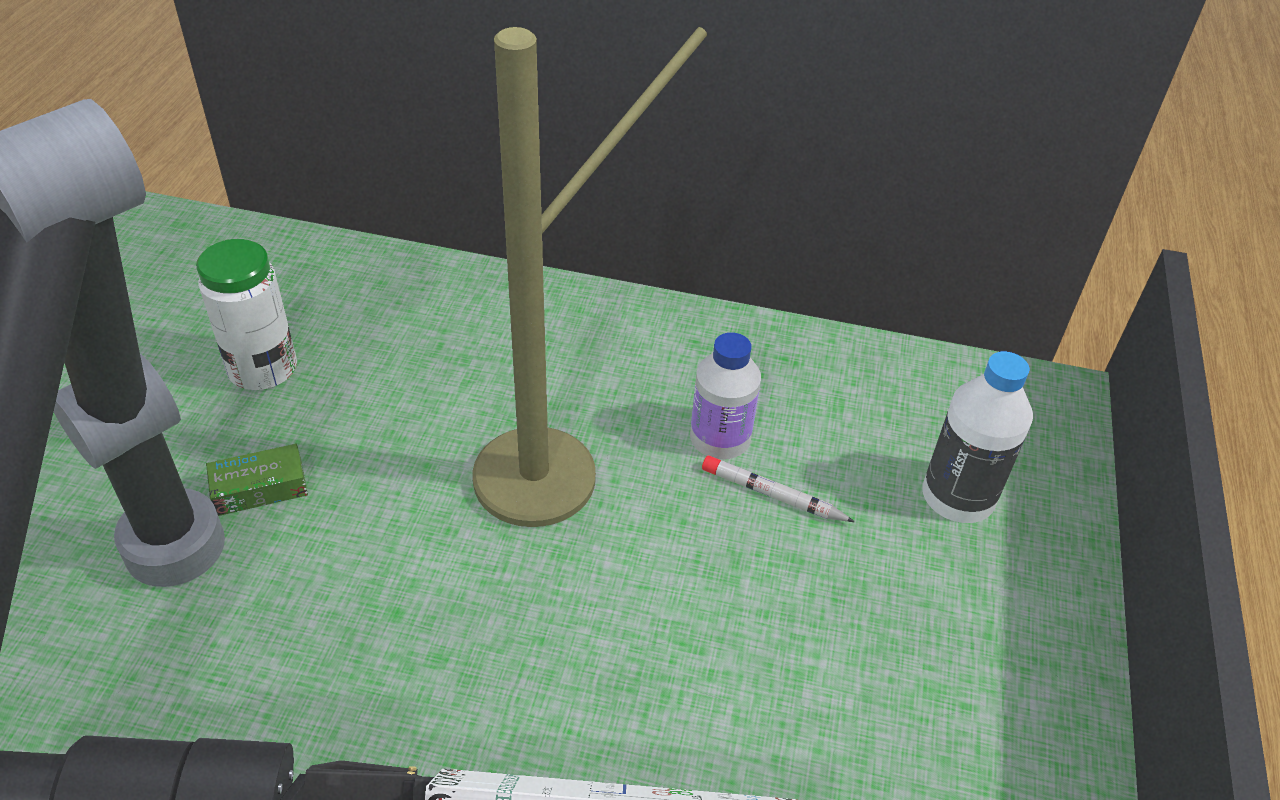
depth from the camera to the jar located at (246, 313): 37 inches
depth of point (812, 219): 53 inches
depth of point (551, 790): 24 inches
